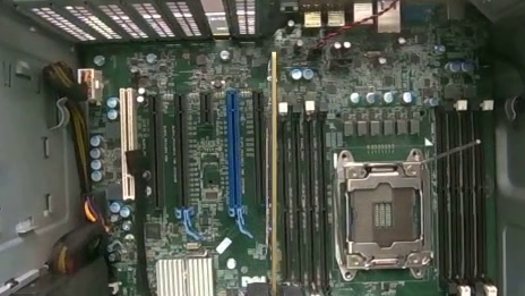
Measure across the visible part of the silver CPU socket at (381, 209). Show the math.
True span ≈ 8.3 cm
Edges: (381, 164), (383, 269)
Span in the image = √((383 − 381)² + (269 − 164)²) = 105 px
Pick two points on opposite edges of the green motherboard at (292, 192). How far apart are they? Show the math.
True span ≈ 30.6 cm
Edges: (109, 204), (493, 179)
Span in the image = √((493 − 109)² + (204 − 179)²) = 385 px
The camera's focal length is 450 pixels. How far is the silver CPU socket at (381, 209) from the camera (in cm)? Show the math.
Depth = focal length × true span / span in the image = 450 × 8.3 / 105 = 35.6 cm
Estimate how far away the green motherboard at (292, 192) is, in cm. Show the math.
Depth = focal length × true span / span in the image = 450 × 30.6 / 385 = 35.8 cm
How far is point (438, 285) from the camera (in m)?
0.35
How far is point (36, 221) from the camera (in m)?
0.28
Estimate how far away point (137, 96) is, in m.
0.35
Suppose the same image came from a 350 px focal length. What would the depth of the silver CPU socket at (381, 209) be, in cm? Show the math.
Depth = focal length × true span / span in the image = 350 × 8.3 / 105 = 27.7 cm
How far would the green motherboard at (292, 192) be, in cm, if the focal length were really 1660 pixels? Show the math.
Depth = focal length × true span / span in the image = 1660 × 30.6 / 385 = 131.9 cm
